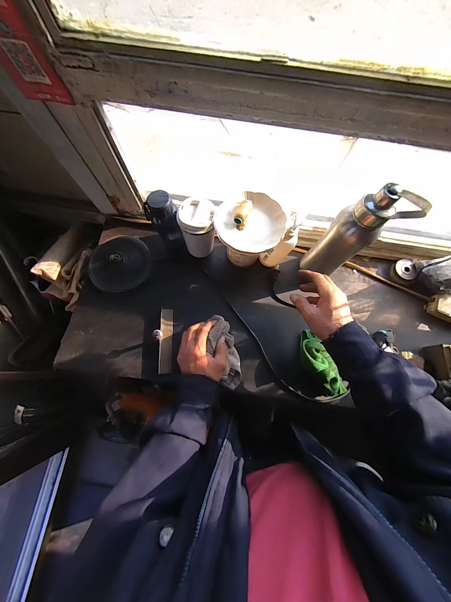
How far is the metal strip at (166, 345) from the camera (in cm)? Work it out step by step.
Edge pixels: (167, 309), (164, 374)
True span ≈ 14.9 cm
Span in the image = sqrt((167 - 164)^2 + (374 - 309)^2) = 65 px
Focal length ≈ 220 px
Depth = focal length * true span / span in the image = 220 * 14.9 / 65 = 50.4 cm
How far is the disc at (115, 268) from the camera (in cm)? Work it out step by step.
Edge pixels: (87, 264), (152, 264)
True span ≈ 15.3 cm
Span in the image = 152 - 87 = 65 px
Depth = focal length * true span / span in the image = 220 * 15.3 / 65 = 51.8 cm
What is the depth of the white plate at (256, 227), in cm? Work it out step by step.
Edge pixels: (213, 221), (286, 221)
True span ≈ 15.6 cm
Span in the image = 286 - 213 = 73 px
Depth = focal length * true span / span in the image = 220 * 15.6 / 73 = 47.0 cm
